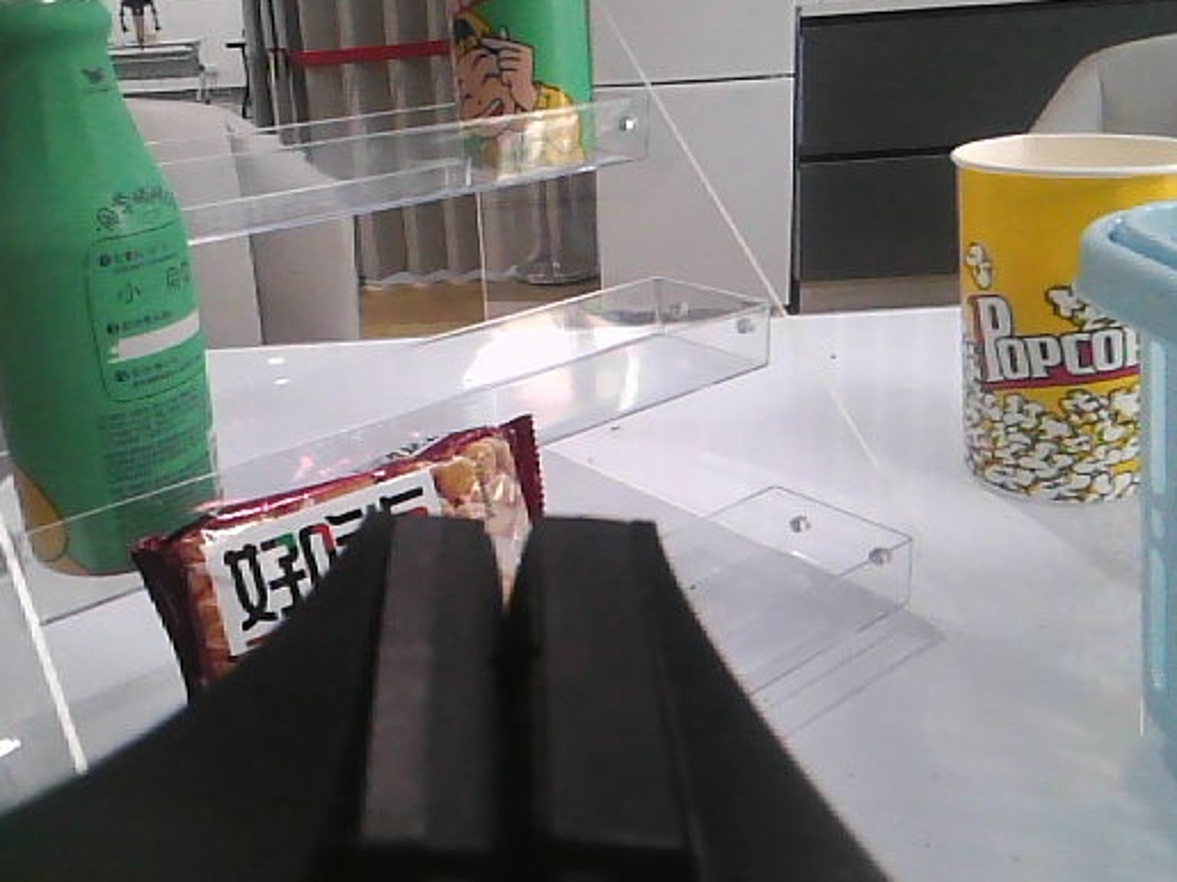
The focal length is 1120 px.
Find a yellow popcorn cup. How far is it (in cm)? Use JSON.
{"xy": [1045, 314], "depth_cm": 55.6}
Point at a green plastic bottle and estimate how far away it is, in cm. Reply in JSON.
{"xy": [78, 282], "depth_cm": 33.9}
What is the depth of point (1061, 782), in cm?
39.2
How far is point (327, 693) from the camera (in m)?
0.082
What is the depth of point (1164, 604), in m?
0.381
